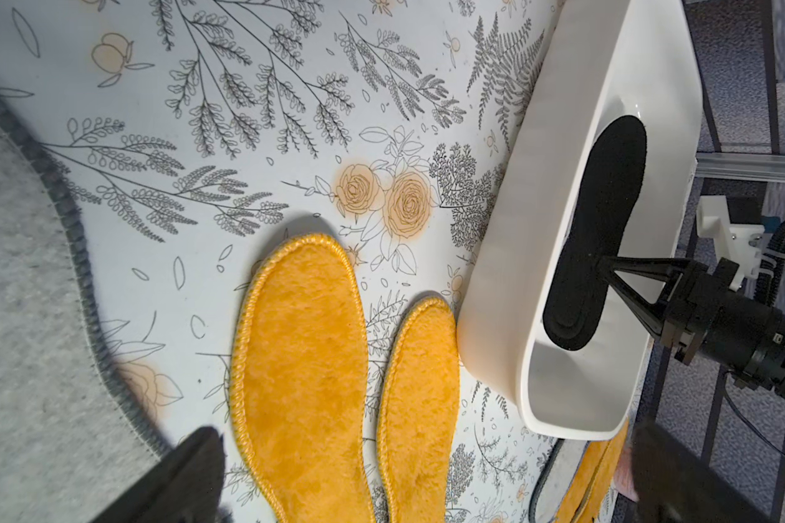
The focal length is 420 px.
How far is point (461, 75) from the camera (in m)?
0.285
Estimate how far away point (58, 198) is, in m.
0.138
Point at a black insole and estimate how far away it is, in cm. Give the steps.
Location: (597, 234)
Edges: (562, 347), (631, 116)
Apparent span = √((631 - 562)² + (347 - 116)²) = 241 px
Actual span ≈ 23.8 cm
Distance = focal length · actual span / apparent span = 420 · 23.8 / 241 = 41.5 cm
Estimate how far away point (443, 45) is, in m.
0.269
